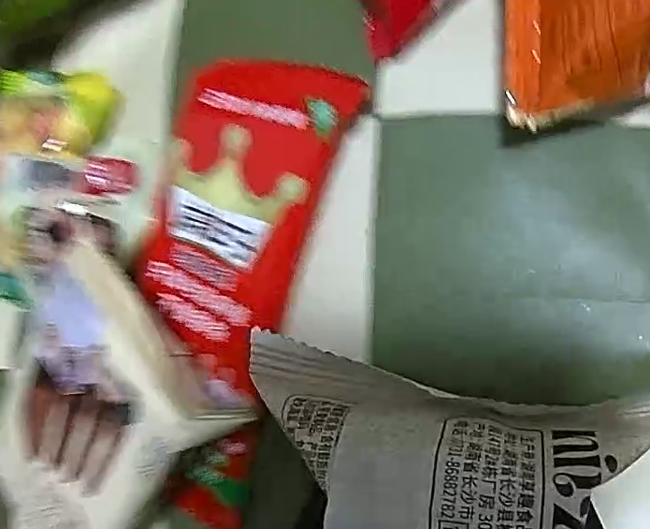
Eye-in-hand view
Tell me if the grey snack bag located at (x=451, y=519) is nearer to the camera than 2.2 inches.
No
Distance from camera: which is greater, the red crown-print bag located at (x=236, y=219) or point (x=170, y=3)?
Point (x=170, y=3)
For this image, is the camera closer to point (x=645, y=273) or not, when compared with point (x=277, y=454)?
Yes
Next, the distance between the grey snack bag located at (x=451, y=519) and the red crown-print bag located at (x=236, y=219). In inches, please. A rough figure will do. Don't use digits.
Four inches
